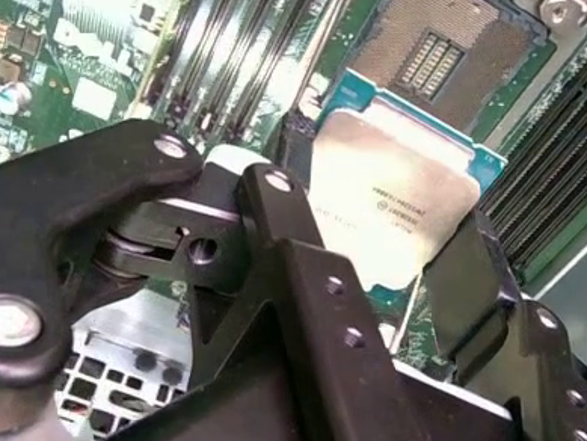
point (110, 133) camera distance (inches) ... 4.1
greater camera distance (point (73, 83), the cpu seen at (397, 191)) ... point (73, 83)
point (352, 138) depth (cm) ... 13.6
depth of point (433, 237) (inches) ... 5.9
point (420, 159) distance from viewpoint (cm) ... 13.8
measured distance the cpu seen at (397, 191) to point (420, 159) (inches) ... 0.4
